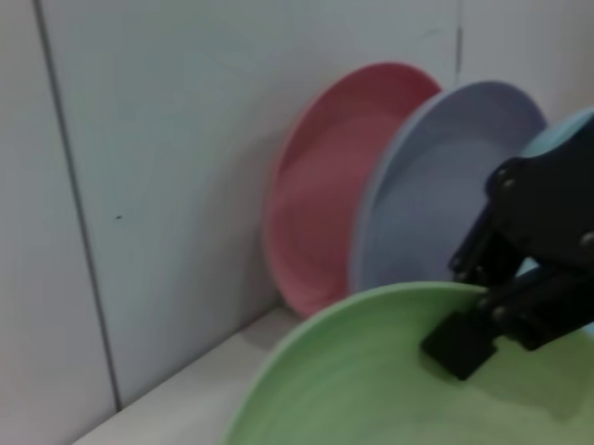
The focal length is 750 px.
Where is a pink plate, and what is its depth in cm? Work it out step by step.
Location: (342, 188)
Endpoints: (281, 294), (386, 62)
Span in pixels = √((386 − 281)² + (294 − 62)²) = 255 px
Real span ≈ 17.7 cm
Depth = focal length × real span ÷ span in pixels = 750 × 17.7 ÷ 255 = 52.1 cm
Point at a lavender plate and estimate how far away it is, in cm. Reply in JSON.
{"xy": [447, 188], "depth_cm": 52.1}
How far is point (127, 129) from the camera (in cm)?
46.6
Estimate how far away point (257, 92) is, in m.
0.536
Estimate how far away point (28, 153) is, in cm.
42.3
